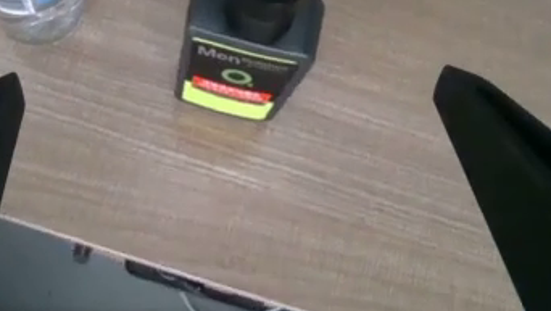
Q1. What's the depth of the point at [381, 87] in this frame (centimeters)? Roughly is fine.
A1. approximately 36 cm

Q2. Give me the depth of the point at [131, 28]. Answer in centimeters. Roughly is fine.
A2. approximately 32 cm

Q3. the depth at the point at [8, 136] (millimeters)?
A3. approximately 99 mm

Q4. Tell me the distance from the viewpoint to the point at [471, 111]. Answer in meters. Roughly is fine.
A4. approximately 0.11 m

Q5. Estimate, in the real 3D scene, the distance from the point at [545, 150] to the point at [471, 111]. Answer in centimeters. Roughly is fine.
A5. approximately 2 cm

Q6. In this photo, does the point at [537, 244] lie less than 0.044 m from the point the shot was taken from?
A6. no

